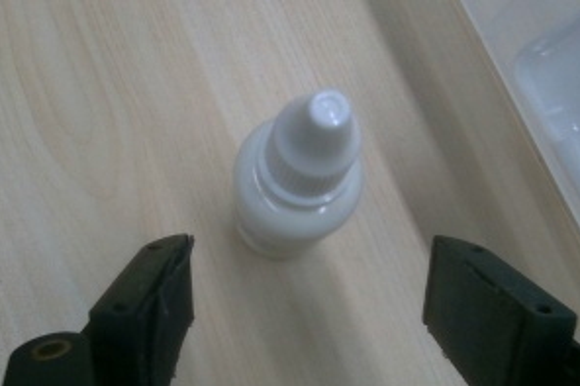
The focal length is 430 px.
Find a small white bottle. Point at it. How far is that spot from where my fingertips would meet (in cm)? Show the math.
Where the fingertips would meet: pixel (303, 259), depth ≈ 11.2 cm
Small white bottle: pixel (296, 173), depth ≈ 8.5 cm
Forward = object depth - fingertip depth = 8.5 - 11.2 = -2.7 cm
Right of the fingertips ≈ -0.3 cm
Down from the fingertips ≈ -1.9 cm
Distance = √(forward² + right² + down²) = √((-2.7)² + (-0.3)² + (-1.9)²) = 3.3 cm
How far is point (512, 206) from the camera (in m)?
0.15
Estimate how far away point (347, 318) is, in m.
0.15
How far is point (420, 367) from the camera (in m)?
0.14
